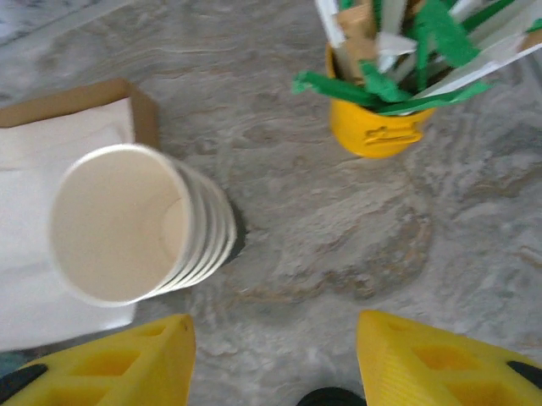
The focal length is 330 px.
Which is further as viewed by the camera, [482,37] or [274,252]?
[274,252]

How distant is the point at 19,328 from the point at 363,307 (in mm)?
317

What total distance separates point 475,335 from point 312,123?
25.5 cm

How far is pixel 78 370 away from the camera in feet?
0.210

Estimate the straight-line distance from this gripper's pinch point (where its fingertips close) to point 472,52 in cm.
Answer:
13.4

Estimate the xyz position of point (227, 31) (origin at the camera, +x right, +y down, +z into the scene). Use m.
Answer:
(-0.052, -0.198, 0.378)

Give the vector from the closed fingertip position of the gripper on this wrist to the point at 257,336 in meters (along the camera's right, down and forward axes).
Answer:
(-0.016, 0.099, 0.241)

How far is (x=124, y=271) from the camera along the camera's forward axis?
21.2 centimetres

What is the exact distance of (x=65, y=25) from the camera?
423mm

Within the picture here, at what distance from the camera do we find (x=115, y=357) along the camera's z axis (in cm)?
7.1

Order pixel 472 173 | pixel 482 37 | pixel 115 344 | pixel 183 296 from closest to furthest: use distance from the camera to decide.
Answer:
pixel 115 344, pixel 482 37, pixel 472 173, pixel 183 296

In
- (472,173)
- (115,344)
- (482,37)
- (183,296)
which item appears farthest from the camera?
(183,296)

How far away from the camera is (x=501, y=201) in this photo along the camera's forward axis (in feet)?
1.006

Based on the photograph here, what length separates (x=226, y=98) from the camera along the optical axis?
0.369 meters

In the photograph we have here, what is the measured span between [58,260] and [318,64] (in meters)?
0.302

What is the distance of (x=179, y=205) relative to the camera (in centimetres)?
28.1

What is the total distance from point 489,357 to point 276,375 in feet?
0.982

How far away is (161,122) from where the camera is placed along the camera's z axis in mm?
381

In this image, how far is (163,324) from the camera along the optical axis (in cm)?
8.3

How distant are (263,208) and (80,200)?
0.185 meters

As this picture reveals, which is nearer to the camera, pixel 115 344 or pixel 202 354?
pixel 115 344

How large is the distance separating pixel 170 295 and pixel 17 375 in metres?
0.307

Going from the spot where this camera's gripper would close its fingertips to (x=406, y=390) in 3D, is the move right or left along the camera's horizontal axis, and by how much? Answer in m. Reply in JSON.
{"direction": "right", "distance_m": 0.024}

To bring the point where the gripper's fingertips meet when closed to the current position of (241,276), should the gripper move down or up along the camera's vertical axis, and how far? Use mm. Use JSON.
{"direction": "down", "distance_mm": 40}

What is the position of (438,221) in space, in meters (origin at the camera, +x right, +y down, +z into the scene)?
(0.159, 0.017, 0.315)

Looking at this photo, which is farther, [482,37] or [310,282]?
[310,282]

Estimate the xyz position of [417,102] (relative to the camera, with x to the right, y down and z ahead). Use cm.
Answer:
(7.8, -5.4, 17.6)
